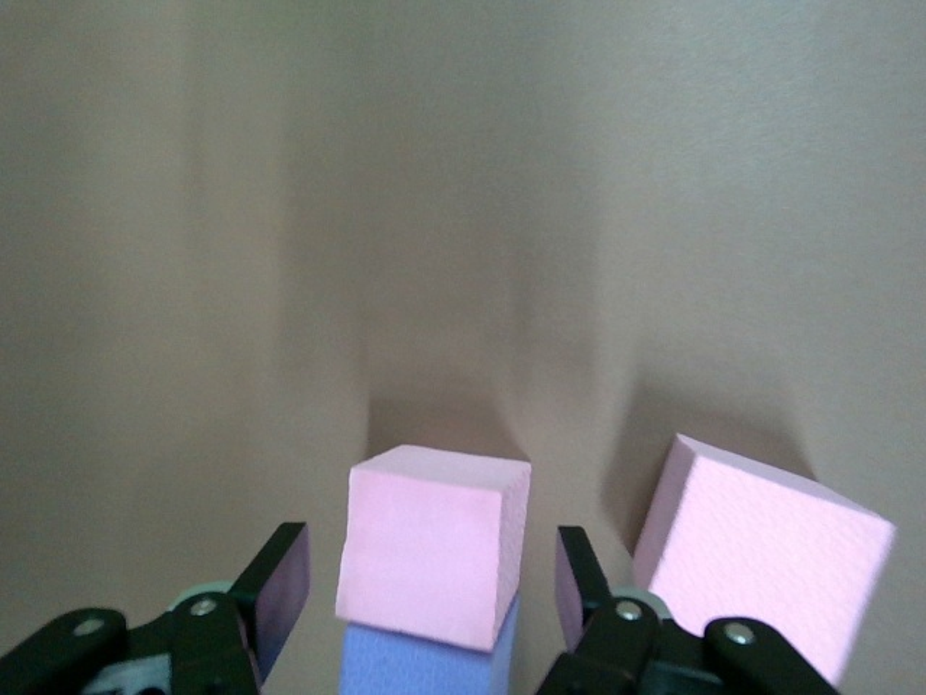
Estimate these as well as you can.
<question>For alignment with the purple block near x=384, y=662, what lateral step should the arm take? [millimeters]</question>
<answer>19 millimeters left</answer>
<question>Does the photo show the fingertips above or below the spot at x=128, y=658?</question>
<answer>above</answer>
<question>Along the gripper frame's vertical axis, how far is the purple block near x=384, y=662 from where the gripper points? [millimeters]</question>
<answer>48 millimeters down</answer>
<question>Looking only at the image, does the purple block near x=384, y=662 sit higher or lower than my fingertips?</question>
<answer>lower</answer>
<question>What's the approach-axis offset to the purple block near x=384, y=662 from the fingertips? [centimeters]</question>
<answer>about 2.6 centimeters</answer>
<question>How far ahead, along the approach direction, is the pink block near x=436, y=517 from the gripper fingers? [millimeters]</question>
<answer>about 30 millimeters</answer>
